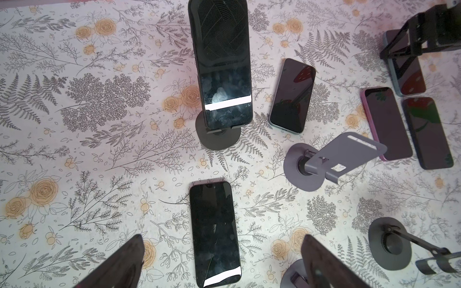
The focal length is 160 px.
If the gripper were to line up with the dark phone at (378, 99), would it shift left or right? right
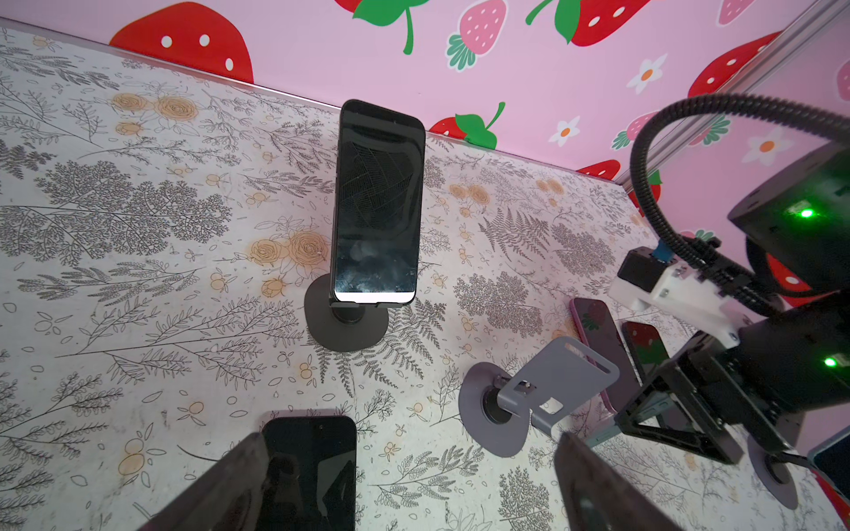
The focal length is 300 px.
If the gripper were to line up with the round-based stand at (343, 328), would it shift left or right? left
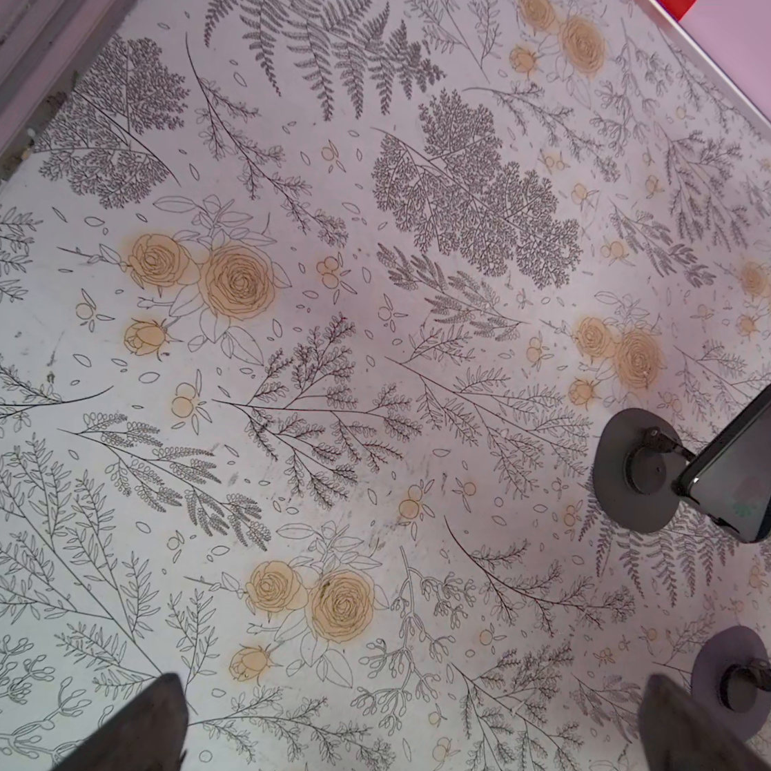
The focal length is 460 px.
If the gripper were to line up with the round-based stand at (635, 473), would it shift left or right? right
